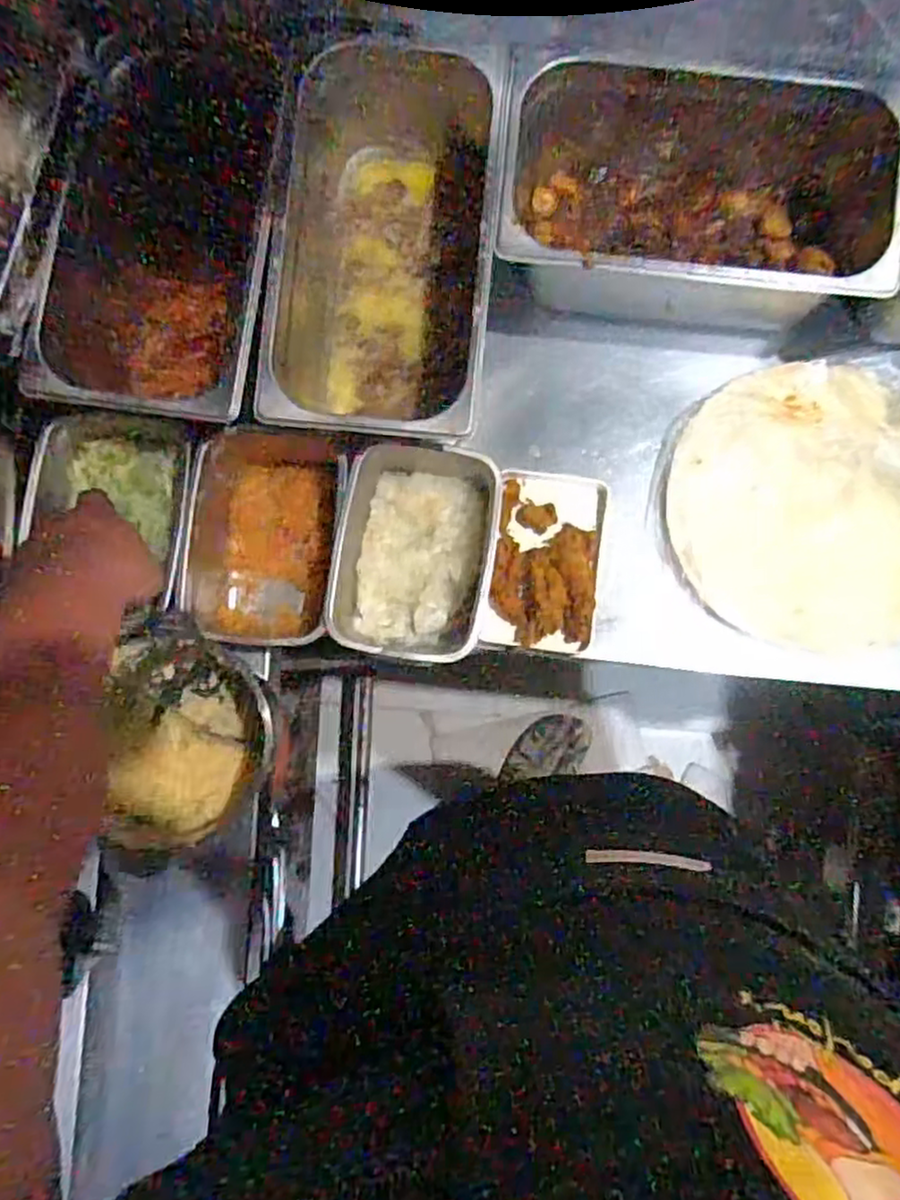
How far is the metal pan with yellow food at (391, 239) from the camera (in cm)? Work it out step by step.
Opposite edges: (404, 41), (363, 433)
Real size ≈ 34.6 cm
Apparent size = sqrt((404 - 363)^2 + (433 - 41)^2) = 394 px
Focal length ≈ 710 px
Distance = focal length * real size / apparent size = 710 * 34.6 / 394 = 62.4 cm
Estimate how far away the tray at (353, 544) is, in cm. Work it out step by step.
Opposite edges: (430, 448), (397, 658)
Real size ≈ 19.1 cm
Apparent size = sqrt((430 - 397)^2 + (658 - 448)^2) = 213 px
Distance = focal length * real size / apparent size = 710 * 19.1 / 213 = 63.7 cm
